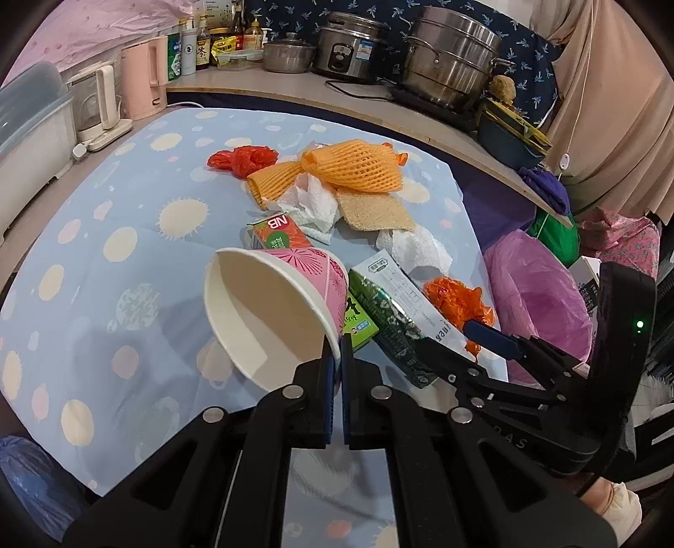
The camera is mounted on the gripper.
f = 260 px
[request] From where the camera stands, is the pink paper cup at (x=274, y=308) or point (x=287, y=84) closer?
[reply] The closer one is the pink paper cup at (x=274, y=308).
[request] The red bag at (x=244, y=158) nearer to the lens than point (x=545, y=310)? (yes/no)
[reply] Yes
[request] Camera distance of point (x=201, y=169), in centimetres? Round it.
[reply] It's about 32 cm away.
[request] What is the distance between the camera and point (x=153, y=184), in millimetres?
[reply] 283 mm.
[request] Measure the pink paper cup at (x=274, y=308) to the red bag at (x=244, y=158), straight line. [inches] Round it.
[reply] They're about 10 in apart.
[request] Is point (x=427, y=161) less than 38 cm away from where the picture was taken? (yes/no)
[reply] No
